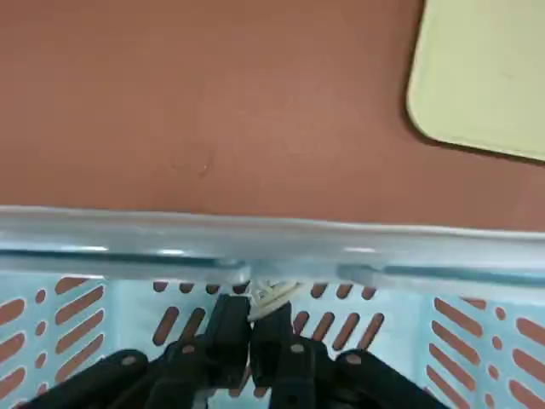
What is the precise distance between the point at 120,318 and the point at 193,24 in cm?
24.1

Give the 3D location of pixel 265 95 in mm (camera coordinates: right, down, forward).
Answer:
(-8, -89, 258)

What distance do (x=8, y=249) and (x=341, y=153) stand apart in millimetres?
224

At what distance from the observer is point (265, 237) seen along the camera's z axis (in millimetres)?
96

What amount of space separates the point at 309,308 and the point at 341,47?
0.706 feet

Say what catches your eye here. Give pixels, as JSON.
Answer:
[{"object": "charger", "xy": [271, 291]}]

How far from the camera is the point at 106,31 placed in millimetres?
247

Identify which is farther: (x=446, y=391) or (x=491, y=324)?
(x=446, y=391)

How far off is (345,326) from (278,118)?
7.33 inches

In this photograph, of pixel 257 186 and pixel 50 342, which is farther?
pixel 257 186

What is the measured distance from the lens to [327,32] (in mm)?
255

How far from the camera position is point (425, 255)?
0.095m

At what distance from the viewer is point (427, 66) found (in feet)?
0.851

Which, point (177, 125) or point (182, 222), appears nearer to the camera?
point (182, 222)

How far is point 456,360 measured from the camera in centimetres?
23.9

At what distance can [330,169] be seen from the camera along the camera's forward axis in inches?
10.52

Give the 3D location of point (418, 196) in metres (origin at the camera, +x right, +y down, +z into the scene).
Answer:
(0.119, -0.010, 0.273)

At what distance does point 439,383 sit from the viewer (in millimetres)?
256
